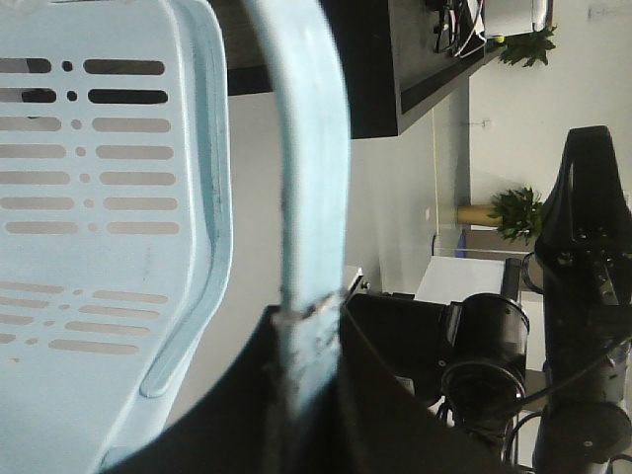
1. How much distance separates the camera from the spot near (99, 197)? [centimeters] Digits only.
28.9
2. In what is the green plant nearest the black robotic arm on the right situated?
The green plant is in a tan pot.
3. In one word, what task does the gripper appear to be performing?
Grasping
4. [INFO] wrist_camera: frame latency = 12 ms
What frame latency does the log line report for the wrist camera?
12 ms
5. Say the depth of the spot near (311, 149). [centimeters] Digits only.
8.2
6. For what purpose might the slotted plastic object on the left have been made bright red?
The slotted plastic object is not bright red; it is light blue.
